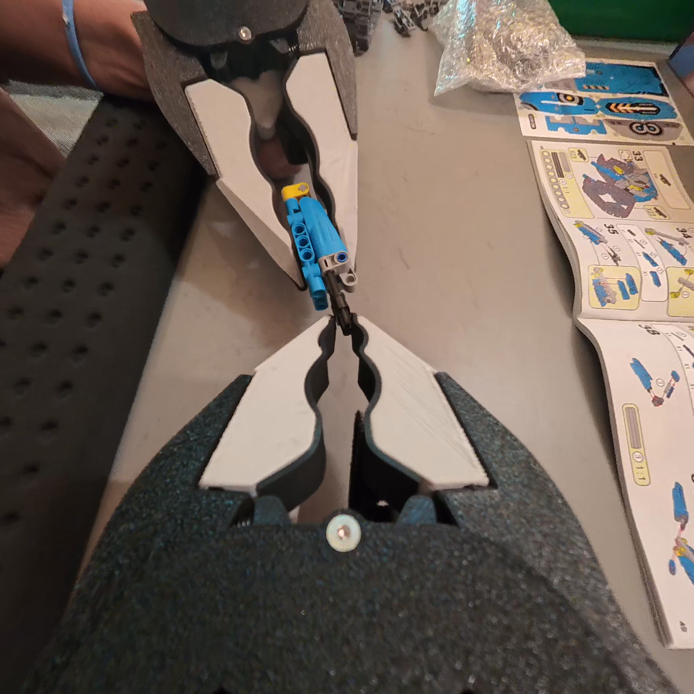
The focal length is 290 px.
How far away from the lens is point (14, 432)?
0.154 meters

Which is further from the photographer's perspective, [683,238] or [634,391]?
[683,238]

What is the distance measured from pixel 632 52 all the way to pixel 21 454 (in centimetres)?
65.0

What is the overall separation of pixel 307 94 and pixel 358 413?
0.172 m

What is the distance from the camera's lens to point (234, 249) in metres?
0.223

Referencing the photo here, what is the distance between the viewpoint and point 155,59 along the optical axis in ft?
0.424

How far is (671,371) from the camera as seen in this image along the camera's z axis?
0.187 meters

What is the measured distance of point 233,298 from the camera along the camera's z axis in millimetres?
209

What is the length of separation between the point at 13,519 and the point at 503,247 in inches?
13.49

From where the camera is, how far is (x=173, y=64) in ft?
0.427

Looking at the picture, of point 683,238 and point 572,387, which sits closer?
point 572,387

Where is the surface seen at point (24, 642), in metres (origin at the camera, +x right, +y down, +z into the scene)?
(-0.145, 0.133, 0.131)

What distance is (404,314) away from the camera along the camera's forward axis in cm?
21.0

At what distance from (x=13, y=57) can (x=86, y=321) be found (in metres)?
0.231

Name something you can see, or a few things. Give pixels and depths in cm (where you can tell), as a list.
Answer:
- thin black pin [339,304]: 13.6 cm
- assembly [313,240]: 14.5 cm
- black perforated mat [75,262]: 19.0 cm
- clear plastic bag [503,48]

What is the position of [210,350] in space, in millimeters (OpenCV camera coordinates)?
(-92, 2, 196)

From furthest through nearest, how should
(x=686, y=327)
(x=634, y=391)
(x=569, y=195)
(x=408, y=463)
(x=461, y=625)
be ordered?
(x=569, y=195), (x=686, y=327), (x=634, y=391), (x=408, y=463), (x=461, y=625)

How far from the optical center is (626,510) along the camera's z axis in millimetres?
171
